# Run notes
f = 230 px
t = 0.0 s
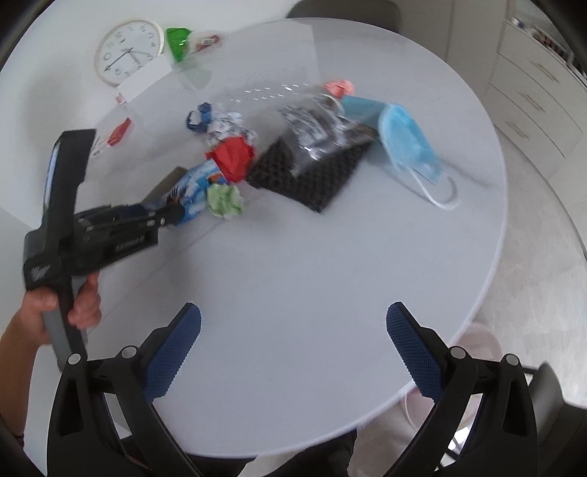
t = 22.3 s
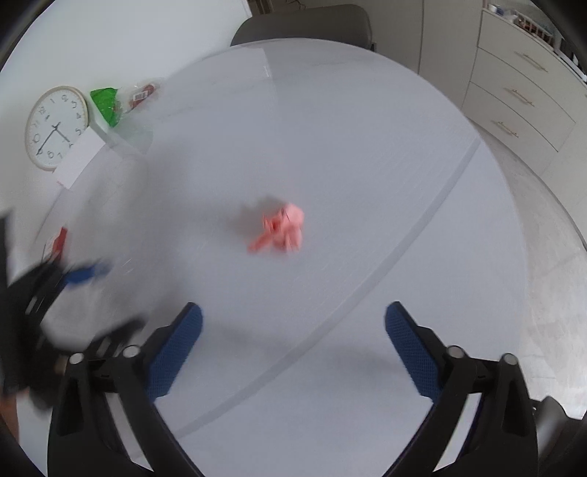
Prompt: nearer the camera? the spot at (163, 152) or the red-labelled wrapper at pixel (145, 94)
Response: the spot at (163, 152)

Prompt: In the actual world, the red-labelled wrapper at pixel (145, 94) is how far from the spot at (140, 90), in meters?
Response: roughly 0.026 m

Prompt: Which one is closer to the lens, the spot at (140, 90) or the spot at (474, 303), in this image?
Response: the spot at (474, 303)

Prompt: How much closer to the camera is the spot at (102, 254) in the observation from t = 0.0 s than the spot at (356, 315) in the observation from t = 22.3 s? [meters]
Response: 0.050 m

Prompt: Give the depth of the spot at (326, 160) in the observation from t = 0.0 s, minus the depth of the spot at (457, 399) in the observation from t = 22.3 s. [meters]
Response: 0.183 m

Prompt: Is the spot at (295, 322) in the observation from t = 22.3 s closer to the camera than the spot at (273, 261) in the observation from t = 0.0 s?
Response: yes

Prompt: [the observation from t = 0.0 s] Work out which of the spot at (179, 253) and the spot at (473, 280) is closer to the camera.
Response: the spot at (473, 280)

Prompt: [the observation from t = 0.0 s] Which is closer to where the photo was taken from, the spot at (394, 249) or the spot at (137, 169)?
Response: the spot at (394, 249)

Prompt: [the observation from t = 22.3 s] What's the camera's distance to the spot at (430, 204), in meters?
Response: roughly 0.189 m

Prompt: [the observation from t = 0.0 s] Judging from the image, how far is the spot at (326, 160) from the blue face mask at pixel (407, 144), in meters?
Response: roughly 0.092 m

